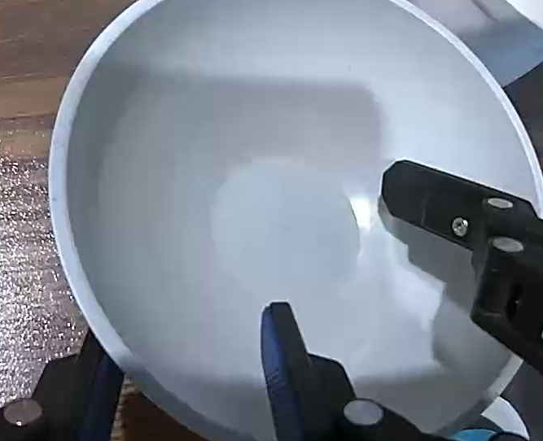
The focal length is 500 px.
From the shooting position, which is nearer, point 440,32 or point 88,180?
point 88,180

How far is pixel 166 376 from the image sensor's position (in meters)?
0.102

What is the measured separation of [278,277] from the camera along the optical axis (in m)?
0.162

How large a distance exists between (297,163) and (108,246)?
0.079 meters

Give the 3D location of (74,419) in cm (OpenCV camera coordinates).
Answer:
(-3.3, 3.6, 7.8)

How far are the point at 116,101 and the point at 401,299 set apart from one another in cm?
11.2

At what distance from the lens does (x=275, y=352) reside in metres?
0.104

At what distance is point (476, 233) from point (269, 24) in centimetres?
8.6

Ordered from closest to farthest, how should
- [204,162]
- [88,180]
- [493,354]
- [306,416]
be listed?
[306,416] < [88,180] < [493,354] < [204,162]

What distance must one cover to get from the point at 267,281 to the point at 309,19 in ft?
0.280

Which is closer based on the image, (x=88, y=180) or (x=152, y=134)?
(x=88, y=180)

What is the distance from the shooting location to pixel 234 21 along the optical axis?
14.0 cm

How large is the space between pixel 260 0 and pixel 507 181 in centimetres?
9.6

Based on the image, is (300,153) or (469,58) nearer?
(469,58)

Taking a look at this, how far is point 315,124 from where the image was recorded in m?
0.170

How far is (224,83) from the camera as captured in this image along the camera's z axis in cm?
15.0

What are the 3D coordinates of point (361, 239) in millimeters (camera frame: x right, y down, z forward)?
(32, 7, 176)

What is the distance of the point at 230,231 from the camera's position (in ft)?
0.524

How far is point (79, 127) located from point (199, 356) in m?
0.066

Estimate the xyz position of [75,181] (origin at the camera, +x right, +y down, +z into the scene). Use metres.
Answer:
(-0.044, -0.009, 0.105)

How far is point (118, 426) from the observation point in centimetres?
13.7

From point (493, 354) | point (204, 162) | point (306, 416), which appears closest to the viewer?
point (306, 416)

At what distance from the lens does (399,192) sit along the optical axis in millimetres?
151
